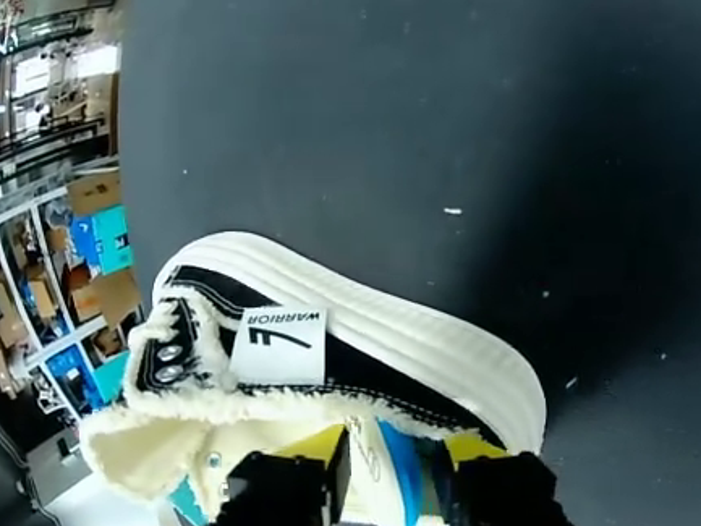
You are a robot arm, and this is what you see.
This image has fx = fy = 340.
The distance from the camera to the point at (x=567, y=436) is 0.11 m.
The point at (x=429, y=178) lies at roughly 0.12 m from the camera.
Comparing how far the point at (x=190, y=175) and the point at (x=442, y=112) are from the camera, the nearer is the point at (x=442, y=112).
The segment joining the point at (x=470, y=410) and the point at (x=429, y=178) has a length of 0.08 m.
